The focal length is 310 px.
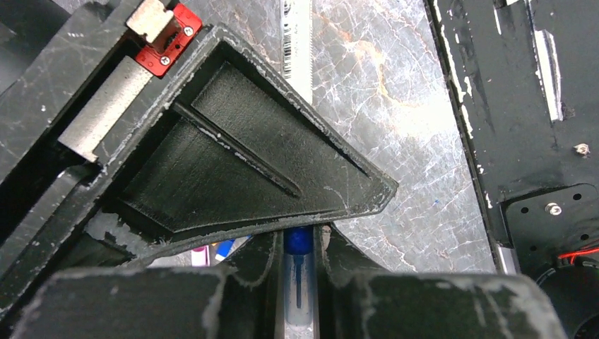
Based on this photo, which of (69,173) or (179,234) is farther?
(179,234)

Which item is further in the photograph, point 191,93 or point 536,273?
point 536,273

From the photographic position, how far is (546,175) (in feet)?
0.843

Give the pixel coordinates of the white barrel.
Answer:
[299,293]

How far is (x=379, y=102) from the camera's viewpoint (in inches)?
10.33

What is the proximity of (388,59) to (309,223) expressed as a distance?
194 mm

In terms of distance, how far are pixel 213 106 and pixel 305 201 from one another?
0.043 m

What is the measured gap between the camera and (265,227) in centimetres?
10.1

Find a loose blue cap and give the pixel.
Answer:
(225, 247)

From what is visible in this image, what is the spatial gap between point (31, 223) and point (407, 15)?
25.9 centimetres

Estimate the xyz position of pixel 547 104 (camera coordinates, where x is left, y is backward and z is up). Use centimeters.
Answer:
(-19.2, -24.0, 5.3)

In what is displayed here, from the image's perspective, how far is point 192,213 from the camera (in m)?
0.097

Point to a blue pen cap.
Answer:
(299, 242)

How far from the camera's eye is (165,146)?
93 mm

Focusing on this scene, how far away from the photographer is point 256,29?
10.15 inches

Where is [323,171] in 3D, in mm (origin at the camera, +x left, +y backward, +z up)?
(-7, -105, -1)

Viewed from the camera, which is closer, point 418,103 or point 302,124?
point 302,124

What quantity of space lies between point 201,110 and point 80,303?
0.228 feet

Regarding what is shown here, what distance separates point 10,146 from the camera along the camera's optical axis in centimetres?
6.9

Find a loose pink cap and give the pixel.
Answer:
(200, 255)

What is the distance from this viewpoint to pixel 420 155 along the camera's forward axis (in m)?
0.271
